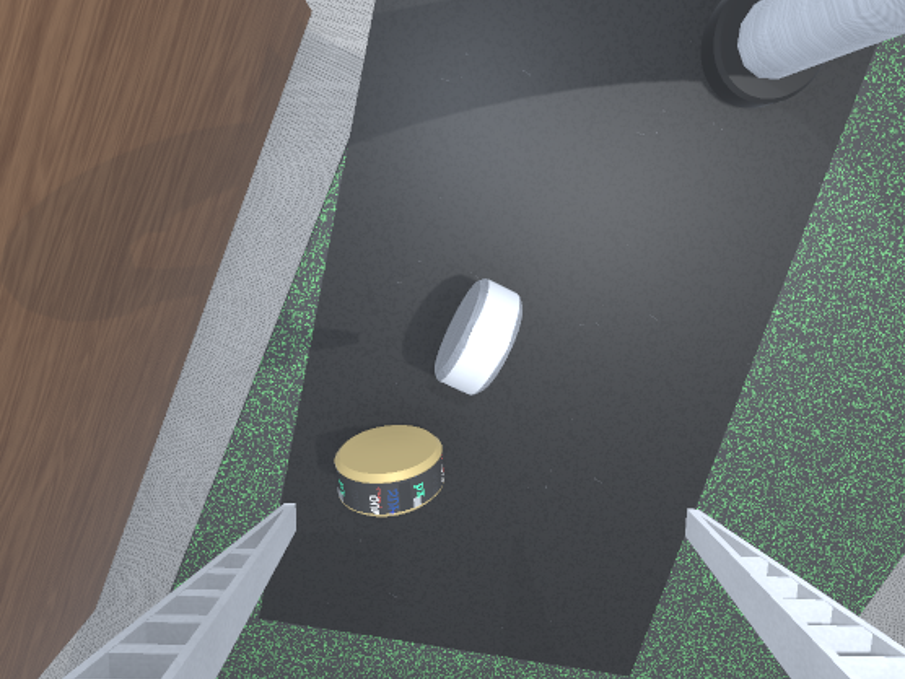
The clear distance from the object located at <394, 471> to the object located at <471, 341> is 51 millimeters.
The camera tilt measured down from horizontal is 74°.
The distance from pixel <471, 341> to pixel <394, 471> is 113 millimeters.
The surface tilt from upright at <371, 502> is 76°.
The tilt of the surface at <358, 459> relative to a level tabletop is 90°.
